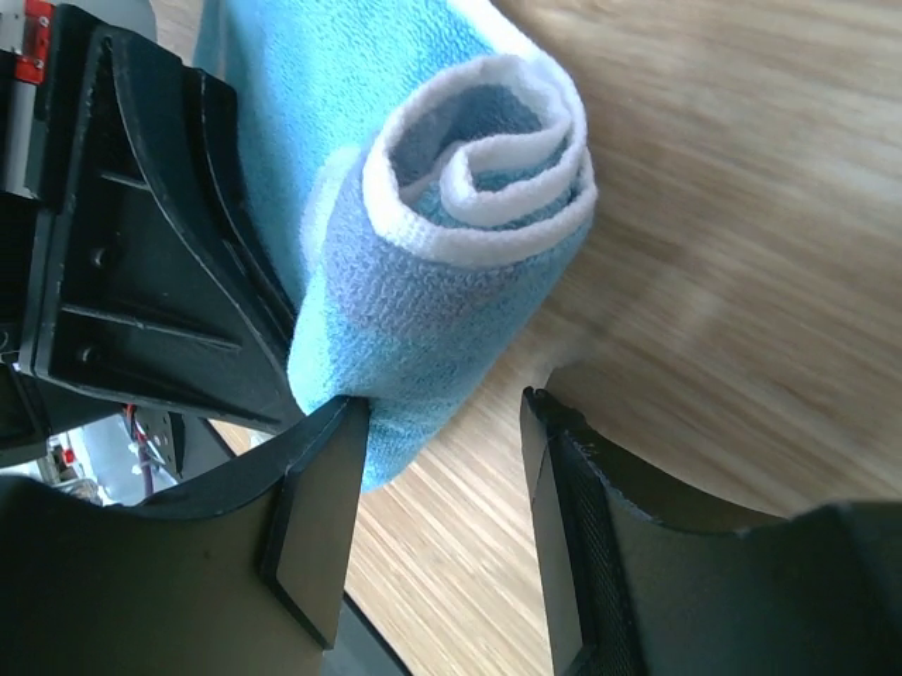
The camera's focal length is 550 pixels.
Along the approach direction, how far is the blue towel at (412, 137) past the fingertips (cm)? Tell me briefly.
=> 1.7 cm.
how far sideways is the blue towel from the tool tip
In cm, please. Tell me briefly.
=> About 0.5 cm left, I think.
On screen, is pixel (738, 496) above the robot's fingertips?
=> No.
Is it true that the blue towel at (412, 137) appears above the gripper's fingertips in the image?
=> Yes.
